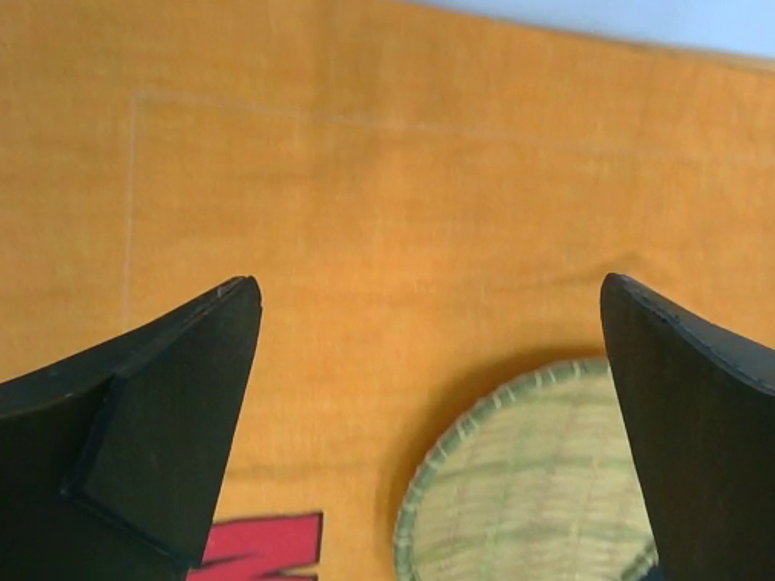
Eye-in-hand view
[INFO] fingertips → the woven plate at (532, 489) (meters): 0.227
[INFO] fingertips → the placemat at (385, 150) (meters): 0.114
